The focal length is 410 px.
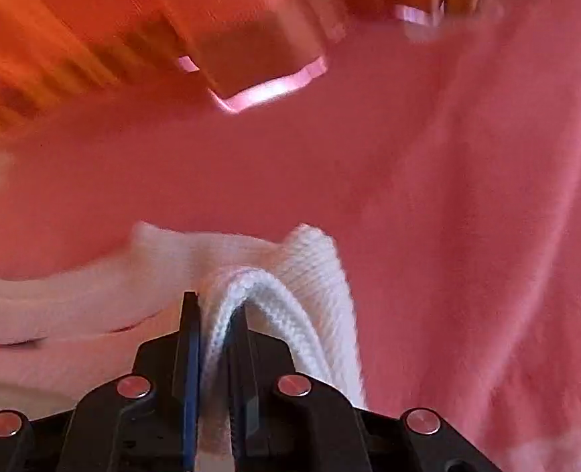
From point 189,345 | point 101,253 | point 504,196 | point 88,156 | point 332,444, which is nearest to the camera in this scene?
point 332,444

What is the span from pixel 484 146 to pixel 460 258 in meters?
0.08

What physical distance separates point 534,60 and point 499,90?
5.1 centimetres

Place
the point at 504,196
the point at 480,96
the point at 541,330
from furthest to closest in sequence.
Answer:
1. the point at 480,96
2. the point at 504,196
3. the point at 541,330

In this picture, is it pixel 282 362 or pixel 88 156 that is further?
pixel 88 156

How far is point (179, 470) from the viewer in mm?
66

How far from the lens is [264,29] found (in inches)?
11.33

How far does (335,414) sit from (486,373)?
0.512 ft

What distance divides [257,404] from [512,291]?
7.09 inches

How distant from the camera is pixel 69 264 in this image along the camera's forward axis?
310 mm

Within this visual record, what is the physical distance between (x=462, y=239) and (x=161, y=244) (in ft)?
0.64

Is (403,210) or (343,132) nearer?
(403,210)

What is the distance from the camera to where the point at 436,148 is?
0.26 m

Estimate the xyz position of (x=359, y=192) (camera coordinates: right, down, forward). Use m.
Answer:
(0.045, -0.028, 0.265)

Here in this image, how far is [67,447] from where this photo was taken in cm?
5.7

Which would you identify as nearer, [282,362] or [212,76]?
[282,362]

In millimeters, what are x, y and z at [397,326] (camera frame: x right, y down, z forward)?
(59, 48, 217)

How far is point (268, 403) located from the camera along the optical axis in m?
0.08

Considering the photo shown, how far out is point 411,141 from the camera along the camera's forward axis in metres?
0.27

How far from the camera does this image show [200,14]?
0.27 metres

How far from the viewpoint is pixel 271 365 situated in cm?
9.1

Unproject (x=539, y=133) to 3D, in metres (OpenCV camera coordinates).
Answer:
(0.173, -0.064, 0.241)

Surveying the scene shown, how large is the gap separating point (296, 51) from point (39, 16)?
24.6cm
